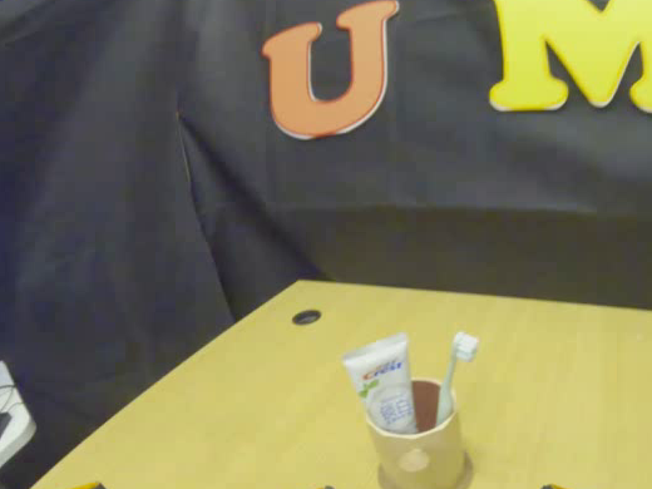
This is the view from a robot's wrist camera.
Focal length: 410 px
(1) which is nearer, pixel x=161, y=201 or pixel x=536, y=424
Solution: Pixel x=536, y=424
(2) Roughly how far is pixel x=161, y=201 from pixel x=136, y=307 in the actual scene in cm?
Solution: About 24.9 cm
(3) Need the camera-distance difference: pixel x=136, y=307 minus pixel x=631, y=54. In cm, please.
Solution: About 44.6 cm
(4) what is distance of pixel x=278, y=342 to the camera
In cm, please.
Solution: About 57.4 cm
